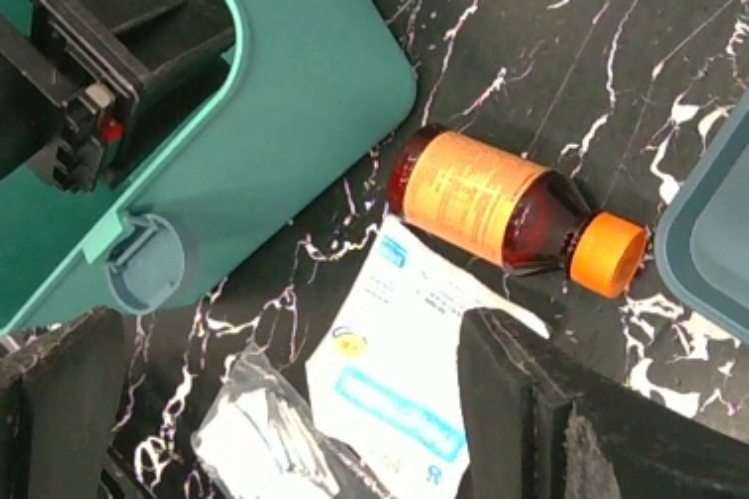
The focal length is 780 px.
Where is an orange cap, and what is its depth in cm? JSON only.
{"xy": [611, 246], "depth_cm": 27.7}
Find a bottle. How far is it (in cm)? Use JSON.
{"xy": [510, 210], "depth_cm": 29.2}
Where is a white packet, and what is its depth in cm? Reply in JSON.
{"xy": [381, 373], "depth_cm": 35.9}
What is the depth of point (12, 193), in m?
0.421
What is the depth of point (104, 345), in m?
0.133
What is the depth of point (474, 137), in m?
0.349
